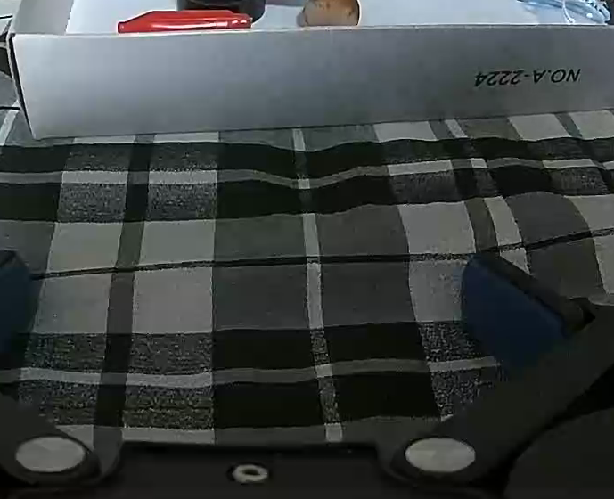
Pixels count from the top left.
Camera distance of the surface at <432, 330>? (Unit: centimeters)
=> It's about 15.2 cm away.
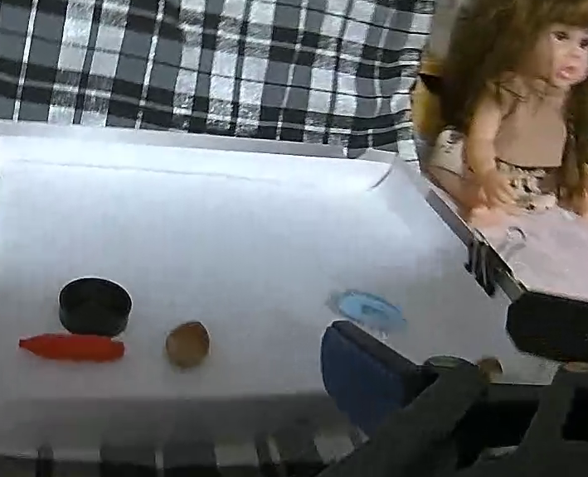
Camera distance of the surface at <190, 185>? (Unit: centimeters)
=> It's about 41.3 cm away.
